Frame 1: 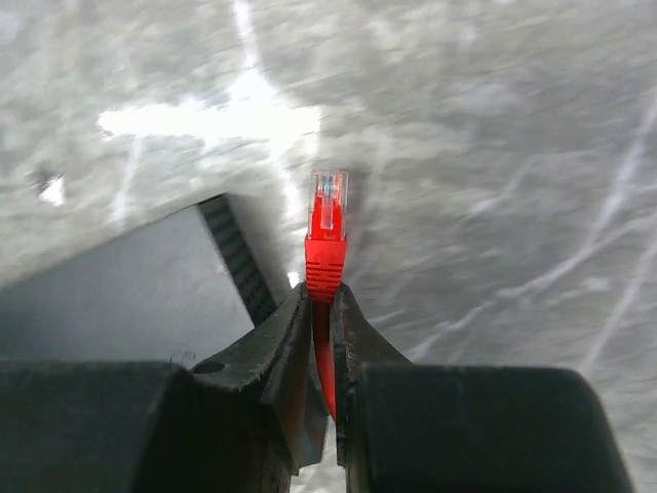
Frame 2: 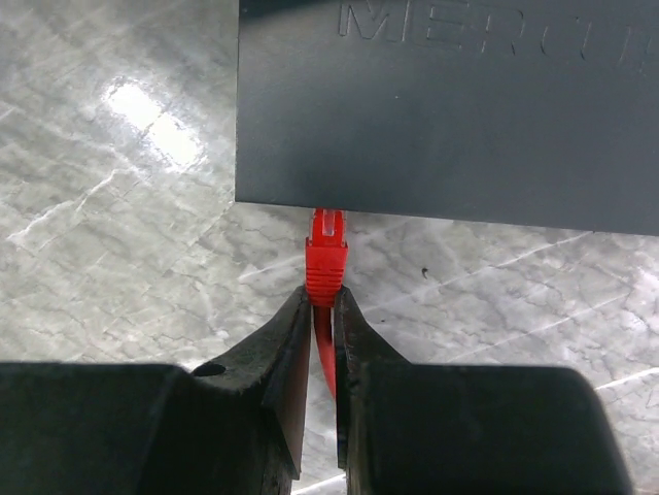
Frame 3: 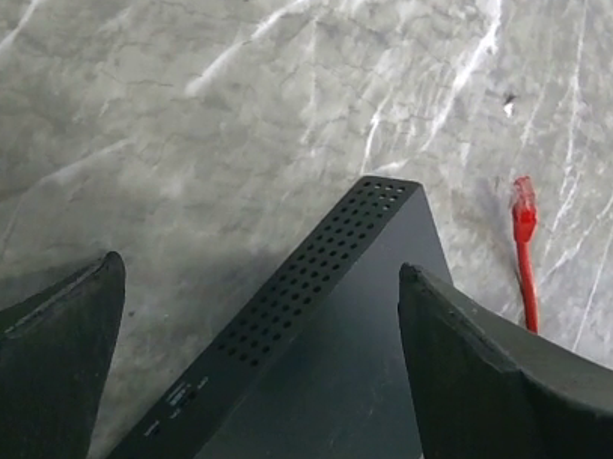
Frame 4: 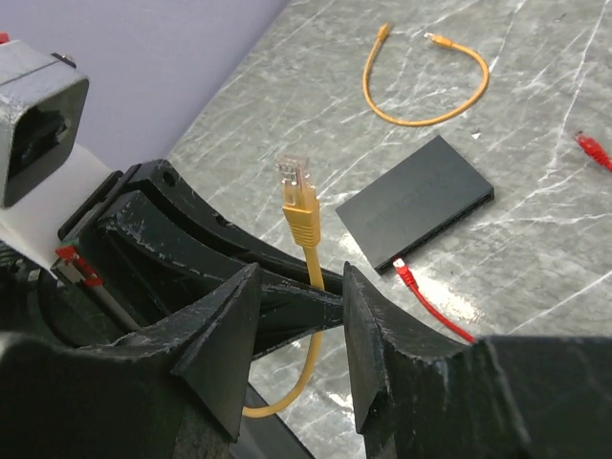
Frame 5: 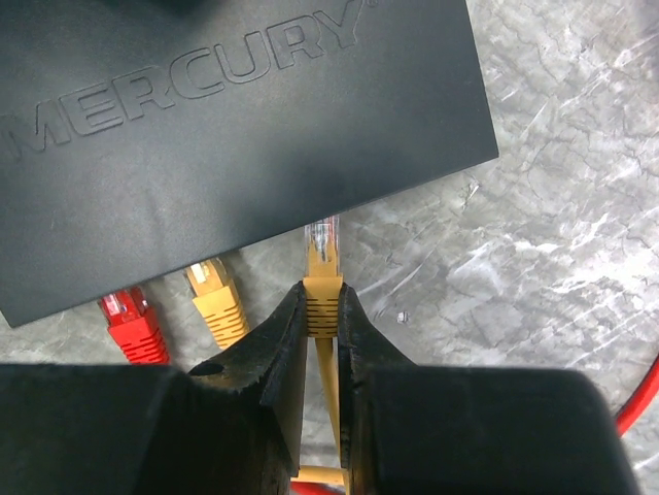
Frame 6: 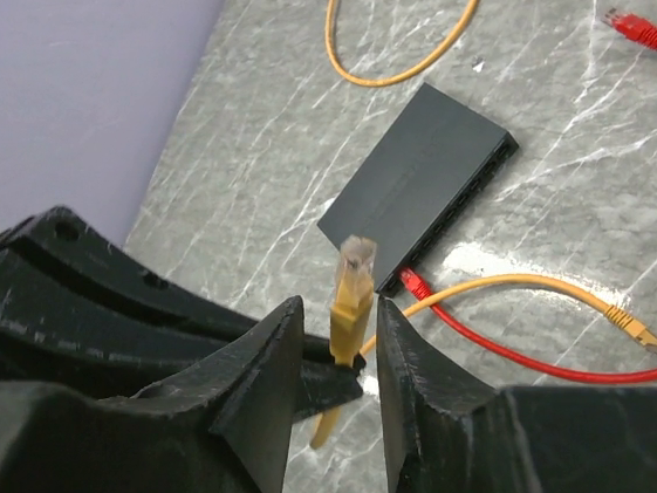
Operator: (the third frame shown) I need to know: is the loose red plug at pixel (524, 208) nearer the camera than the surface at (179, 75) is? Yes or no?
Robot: no
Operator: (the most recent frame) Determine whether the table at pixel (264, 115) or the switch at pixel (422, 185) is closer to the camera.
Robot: the switch
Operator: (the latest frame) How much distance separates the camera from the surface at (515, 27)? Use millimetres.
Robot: approx. 378 mm
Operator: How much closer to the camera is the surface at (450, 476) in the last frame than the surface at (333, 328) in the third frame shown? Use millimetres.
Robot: 132 mm
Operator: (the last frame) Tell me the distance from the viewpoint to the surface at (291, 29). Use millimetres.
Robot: approx. 596 mm
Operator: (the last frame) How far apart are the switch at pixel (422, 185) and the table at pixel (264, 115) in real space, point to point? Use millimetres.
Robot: approx. 288 mm
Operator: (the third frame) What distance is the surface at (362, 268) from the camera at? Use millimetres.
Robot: approx. 187 mm
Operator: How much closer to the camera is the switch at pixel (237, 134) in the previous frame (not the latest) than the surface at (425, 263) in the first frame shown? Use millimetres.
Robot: 28 mm
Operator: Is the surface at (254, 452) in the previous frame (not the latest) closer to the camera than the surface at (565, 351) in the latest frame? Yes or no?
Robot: yes
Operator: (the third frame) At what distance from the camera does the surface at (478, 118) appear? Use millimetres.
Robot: approx. 279 mm
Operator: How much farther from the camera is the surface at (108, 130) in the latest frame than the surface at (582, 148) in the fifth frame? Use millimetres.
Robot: 570 mm
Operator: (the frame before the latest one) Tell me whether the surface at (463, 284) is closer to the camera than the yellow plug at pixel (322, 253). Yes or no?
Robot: no
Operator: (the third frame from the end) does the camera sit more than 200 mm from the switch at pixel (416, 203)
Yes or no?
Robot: yes
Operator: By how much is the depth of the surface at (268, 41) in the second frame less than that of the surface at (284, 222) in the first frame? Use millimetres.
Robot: 48 mm
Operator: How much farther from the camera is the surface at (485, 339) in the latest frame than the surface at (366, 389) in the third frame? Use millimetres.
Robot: 116 mm
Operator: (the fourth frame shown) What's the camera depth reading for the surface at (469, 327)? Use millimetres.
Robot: approx. 383 mm
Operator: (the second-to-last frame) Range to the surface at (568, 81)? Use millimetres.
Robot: approx. 149 mm
